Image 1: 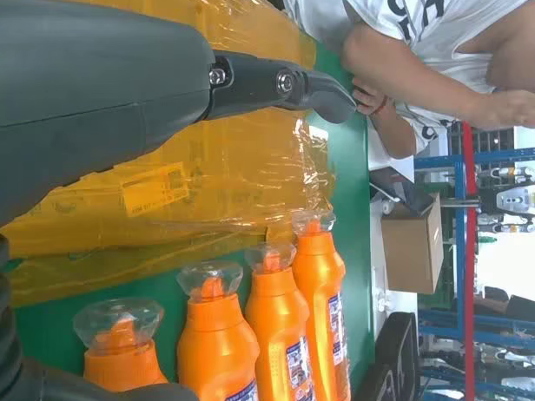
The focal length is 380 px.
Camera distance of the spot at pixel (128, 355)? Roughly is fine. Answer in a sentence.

Relative to the camera, the spot at pixel (128, 355) sits at a depth of 10 inches.

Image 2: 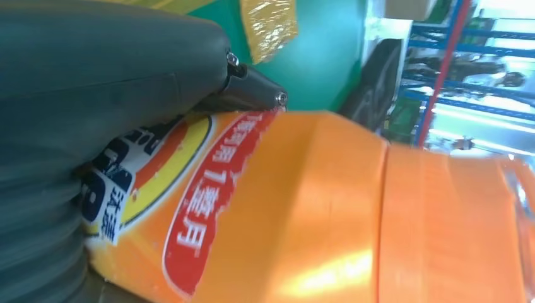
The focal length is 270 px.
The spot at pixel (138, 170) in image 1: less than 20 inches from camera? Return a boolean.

true

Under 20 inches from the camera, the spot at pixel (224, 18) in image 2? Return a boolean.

true

